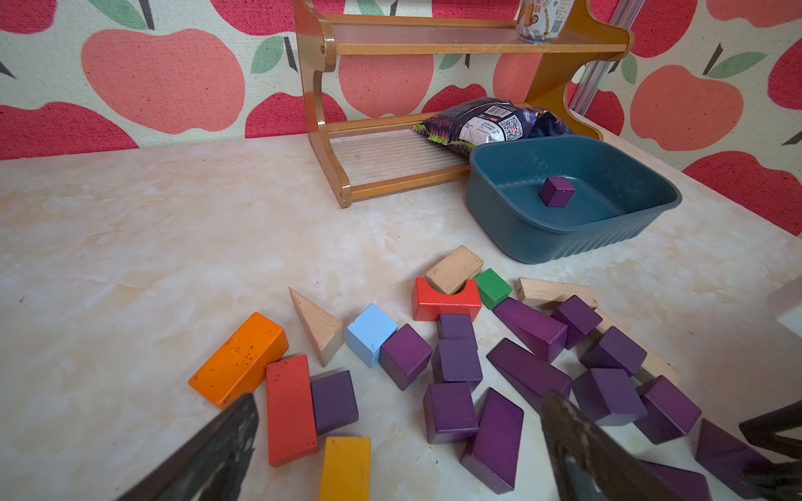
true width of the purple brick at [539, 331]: 3.0 cm.
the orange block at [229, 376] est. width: 3.7 cm.
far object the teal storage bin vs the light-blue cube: The teal storage bin.
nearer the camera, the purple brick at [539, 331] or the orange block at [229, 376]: The orange block.
